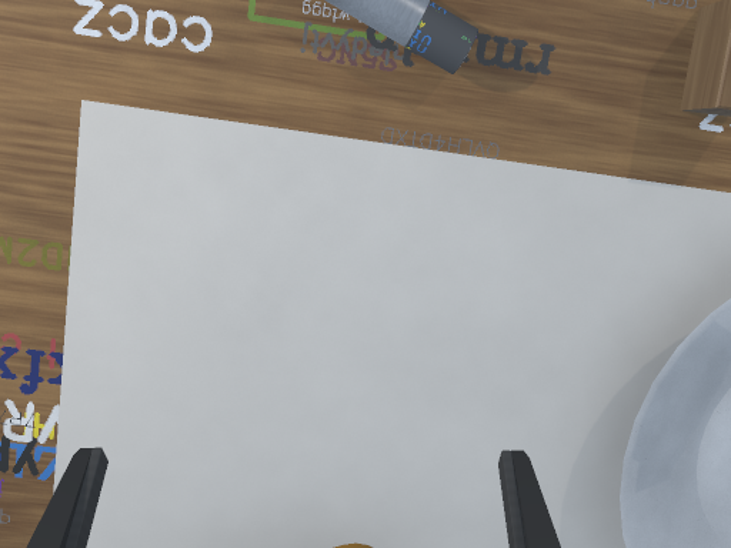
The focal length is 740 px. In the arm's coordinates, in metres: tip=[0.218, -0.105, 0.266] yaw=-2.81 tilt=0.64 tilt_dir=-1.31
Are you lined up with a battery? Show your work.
Battery: at (417, 27)
Going straight down, the gripper lands at: (313, 265)
Error right in the image ≈ 0.043 m
Error up in the image ≈ 0.100 m
Image right, in the arm's axes = (cos(yaw), sin(yaw)) = (cos(-2.81), sin(-2.81)) = (-0.946, -0.326)
Image up, in the arm's axes = (-sin(yaw), cos(yaw)) = (0.326, -0.946)
Move = error right × image right + error up × image up = 0.043 × (-0.946, -0.326) + 0.100 × (0.326, -0.946) = (-0.008, -0.109) m
Goal = tip + move = (0.218, -0.105) + (-0.008, -0.109) = (0.210, -0.214) m
Distance to move = √((-0.008)² + (-0.109)²) = 0.109 m
Lined up (within 0.02 m)? 0.109 ≥ 0.02, so no
